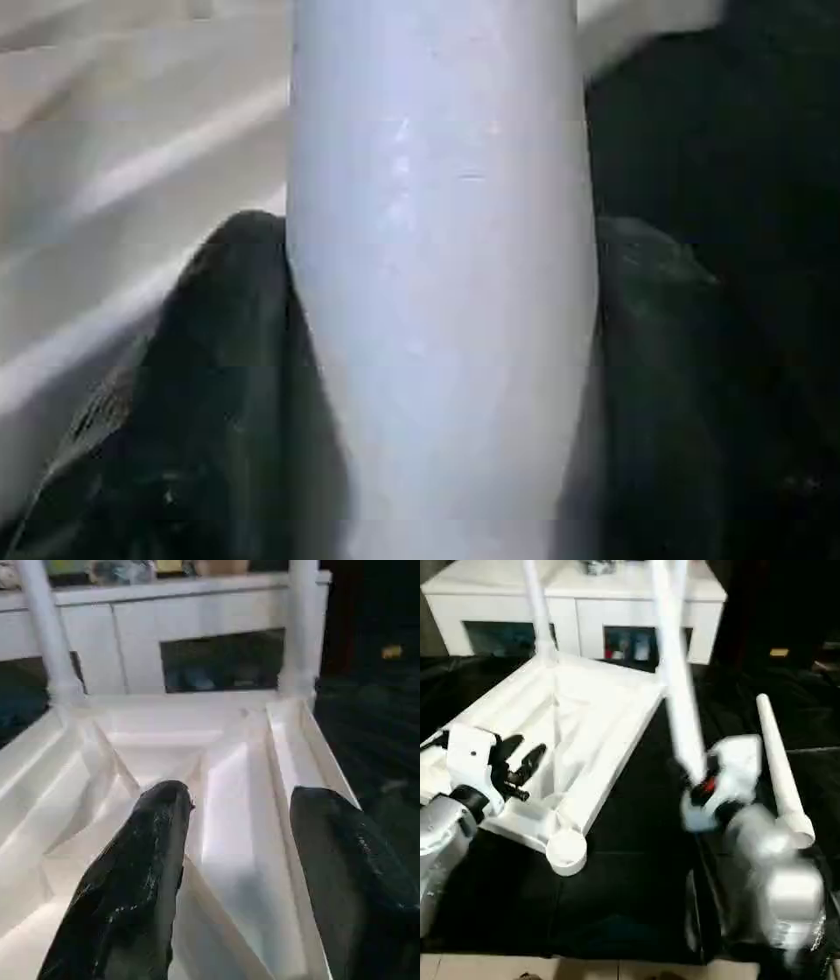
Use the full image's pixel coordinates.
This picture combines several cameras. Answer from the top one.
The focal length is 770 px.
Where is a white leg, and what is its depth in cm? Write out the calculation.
Position in the image: (436, 165)
Endpoints: (288, 182), (589, 182)
Apparent size = 589 − 288 = 301 px
Actual size ≈ 3.7 cm
Distance = focal length × actual size ÷ apparent size = 770 × 3.7 ÷ 301 = 9.5 cm
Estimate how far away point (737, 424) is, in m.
0.066
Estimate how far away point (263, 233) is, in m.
0.097
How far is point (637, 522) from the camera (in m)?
0.077
